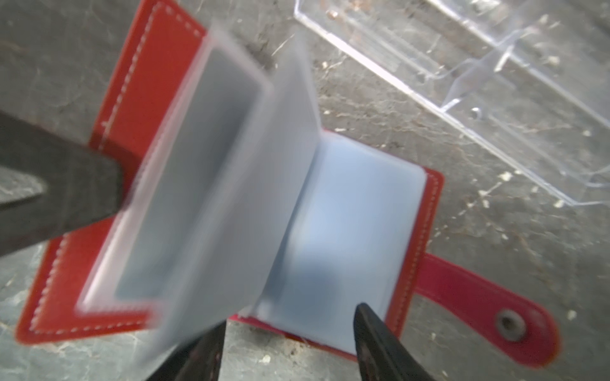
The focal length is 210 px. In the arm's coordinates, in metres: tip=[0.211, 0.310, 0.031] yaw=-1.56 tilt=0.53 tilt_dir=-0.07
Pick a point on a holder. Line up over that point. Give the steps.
Holder: at (132, 109)
Spot straight below the gripper: (288, 302)
Error right in the image ≈ -0.050 m
Error up in the image ≈ 0.072 m
Image right, in the arm's axes = (cos(yaw), sin(yaw)) = (cos(-1.56), sin(-1.56)) = (0.011, -1.000)
Image up, in the arm's axes = (-sin(yaw), cos(yaw)) = (1.000, 0.011)
Move = error right * image right + error up * image up = -0.050 * (0.011, -1.000) + 0.072 * (1.000, 0.011) = (0.071, 0.051) m
Goal = tip + move = (0.211, 0.310) + (0.071, 0.051) = (0.282, 0.361) m
Length of the move = sqrt(0.071^2 + 0.051^2) = 0.087 m
Lined up before the move (within 0.02 m)? 0.087 >= 0.02, so no
